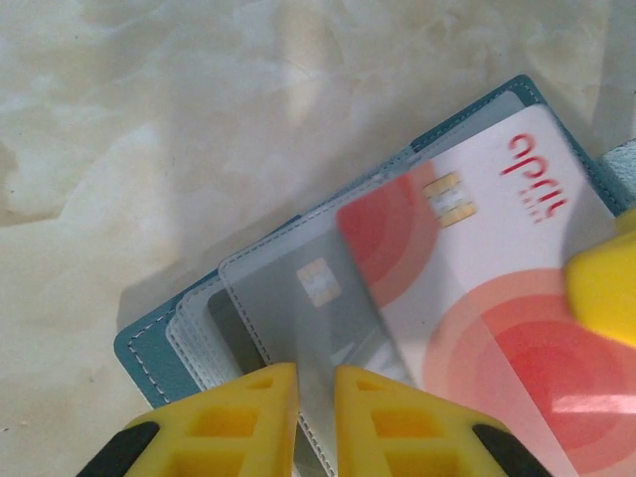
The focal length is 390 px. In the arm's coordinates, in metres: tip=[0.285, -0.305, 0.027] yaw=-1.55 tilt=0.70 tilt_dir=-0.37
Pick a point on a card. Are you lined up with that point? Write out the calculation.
Card: pixel (462, 243)
Spot straight below the gripper: (314, 384)
Offset right in the image ≈ 0.033 m
Offset up in the image ≈ 0.034 m
Image right, in the arm's axes = (cos(yaw), sin(yaw)) = (cos(-1.55), sin(-1.55)) = (0.021, -1.000)
Image up, in the arm's axes = (-sin(yaw), cos(yaw)) = (1.000, 0.021)
Move = offset right × image right + offset up × image up = 0.033 × (0.021, -1.000) + 0.034 × (1.000, 0.021) = (0.035, -0.032) m
Target = tip + move = (0.285, -0.305) + (0.035, -0.032) = (0.320, -0.337) m
Distance to move = √(0.035² + (-0.032)²) = 0.047 m
Lined up (within 0.02 m)? 0.047 ≥ 0.02, so no
